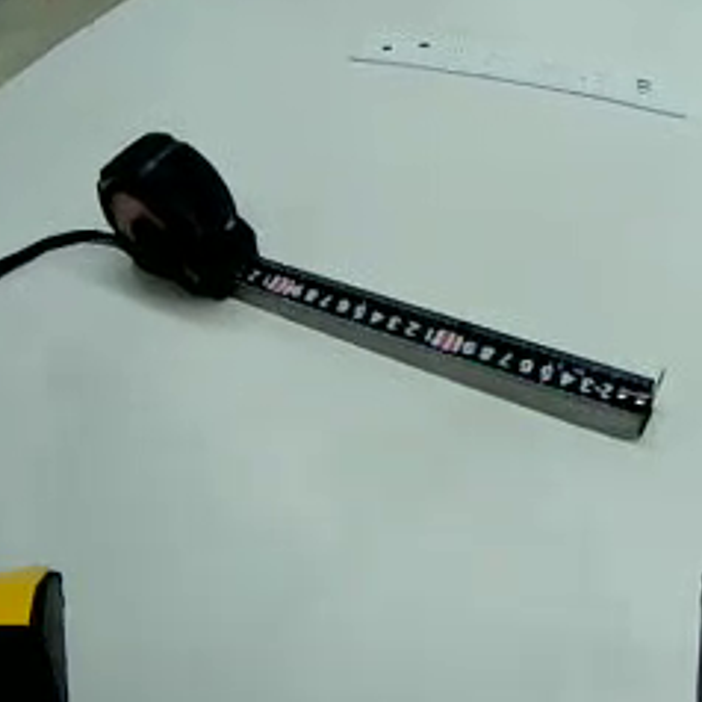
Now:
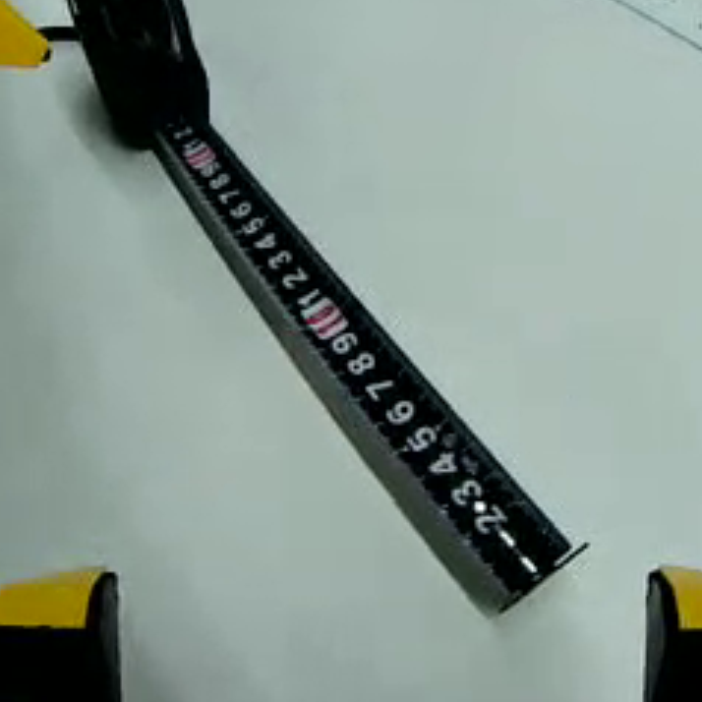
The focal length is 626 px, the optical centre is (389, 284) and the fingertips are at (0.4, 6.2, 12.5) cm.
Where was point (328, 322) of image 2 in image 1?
[451, 342]
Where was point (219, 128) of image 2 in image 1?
[271, 264]
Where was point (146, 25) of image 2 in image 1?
[191, 211]
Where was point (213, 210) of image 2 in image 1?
[325, 314]
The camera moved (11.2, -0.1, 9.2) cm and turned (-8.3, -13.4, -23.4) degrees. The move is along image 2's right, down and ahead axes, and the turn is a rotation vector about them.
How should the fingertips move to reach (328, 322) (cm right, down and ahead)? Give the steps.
Match in image 1: (451, 342)
Lens distortion: small
Corrected for the turn = (451, 342) rotated by (8.3, 13.4, 23.4) degrees = (589, 305)
Disparity in x = 589 - 328 = 261 px
Pixels from centre = 589 - 389 = 200 px
Depth = (focal length × move right - pixels from centre × move ahead) / disparity = (626 × 11.2 - 200 × 9.2) / 261 = (7011.2 - 1840) / 261 = 5171.2 / 261 = 19.8 cm
Right of the camera = (x - centre x) × depth / focal length = (328 - 389) × 19.8 / 626 = -1.9 cm
Down from the camera = (y - centre y) × depth / focal length = (322 - 284) × 19.8 / 626 = 1.2 cm
Offset = (right, down, depth) - fingertips = (-1.9, 1.2, 19.8) - (0.4, 6.2, 12.5) = (-2.3, -5.0, 7.3) cm
Would the fingertips close on that exact spot? no
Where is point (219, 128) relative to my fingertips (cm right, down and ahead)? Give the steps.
Match in image 1: (271, 264)
Lens distortion: small
Corrected for the turn = (271, 264) rotated by (8.3, 13.4, 23.4) degrees = (450, 159)
Disparity in x = 450 - 219 = 231 px
Pixels from centre = 450 - 389 = 61 px
Depth = (focal length × move right - pixels from centre × move ahead) / disparity = (626 × 11.2 - 61 × 9.2) / 231 = (7011.2 - 561.2) / 231 = 6450 / 231 = 27.9 cm
Right of the camera ≈ -7.9 cm
Down from the camera ≈ -7.3 cm
Offset = (right, down, depth) - fingertips = (-7.9, -7.3, 27.9) - (0.4, 6.2, 12.5) = (-8.3, -13.5, 15.4) cm
Would the fingertips close on that exact spot? no
